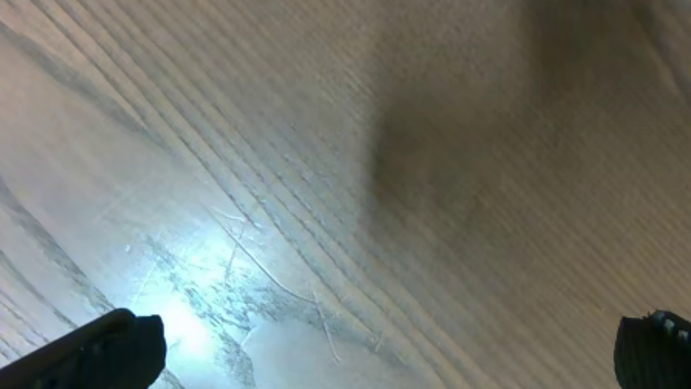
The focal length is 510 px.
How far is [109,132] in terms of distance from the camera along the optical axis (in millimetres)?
235

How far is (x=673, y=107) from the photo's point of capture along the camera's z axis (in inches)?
8.81

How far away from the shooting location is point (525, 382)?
23.4cm

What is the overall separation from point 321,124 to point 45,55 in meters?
0.127

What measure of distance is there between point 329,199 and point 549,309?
0.115 m

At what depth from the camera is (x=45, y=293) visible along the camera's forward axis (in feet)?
0.786

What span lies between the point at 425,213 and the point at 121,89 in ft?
0.486

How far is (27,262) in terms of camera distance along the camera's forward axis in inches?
9.42

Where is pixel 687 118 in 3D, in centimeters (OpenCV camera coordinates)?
(16.4, -3.6, 22.4)

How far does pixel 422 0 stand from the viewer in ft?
0.741

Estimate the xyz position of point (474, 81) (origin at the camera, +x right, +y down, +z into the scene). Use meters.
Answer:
(0.060, -0.053, 0.227)

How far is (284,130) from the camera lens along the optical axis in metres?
0.231

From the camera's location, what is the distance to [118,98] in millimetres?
234

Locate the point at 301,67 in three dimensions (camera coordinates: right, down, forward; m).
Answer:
(-0.020, -0.058, 0.230)

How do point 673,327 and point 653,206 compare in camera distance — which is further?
point 653,206

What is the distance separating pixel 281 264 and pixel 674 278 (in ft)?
0.612

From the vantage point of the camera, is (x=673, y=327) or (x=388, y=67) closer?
(x=673, y=327)

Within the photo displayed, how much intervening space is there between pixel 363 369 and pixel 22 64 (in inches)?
8.10

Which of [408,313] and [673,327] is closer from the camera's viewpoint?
[673,327]

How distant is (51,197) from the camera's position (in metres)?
0.237

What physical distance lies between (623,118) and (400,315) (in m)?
0.140
